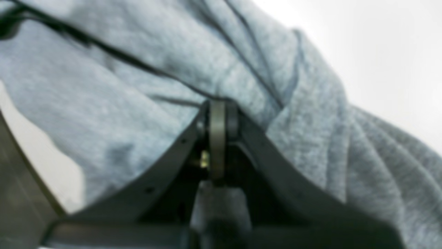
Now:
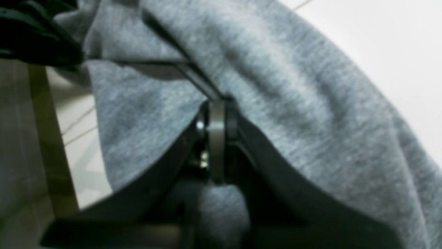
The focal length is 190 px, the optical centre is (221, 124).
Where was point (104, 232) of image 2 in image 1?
on the gripper
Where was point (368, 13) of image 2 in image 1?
out of view
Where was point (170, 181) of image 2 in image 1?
on the gripper
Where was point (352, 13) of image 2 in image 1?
out of view
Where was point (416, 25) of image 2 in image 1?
out of view
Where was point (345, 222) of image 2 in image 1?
on the gripper
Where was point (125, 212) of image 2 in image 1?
on the gripper
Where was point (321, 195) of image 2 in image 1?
on the gripper
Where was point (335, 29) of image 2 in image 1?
out of view
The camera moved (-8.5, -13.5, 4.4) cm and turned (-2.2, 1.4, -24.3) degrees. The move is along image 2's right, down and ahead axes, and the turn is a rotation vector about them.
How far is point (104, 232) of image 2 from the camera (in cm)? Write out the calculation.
Match in image 1: it moves with the camera, so can't triangulate
Depth ≈ 3.7 cm
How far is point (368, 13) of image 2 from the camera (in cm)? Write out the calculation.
Match in image 1: out of view, so can't triangulate
Depth ≈ 10.3 cm
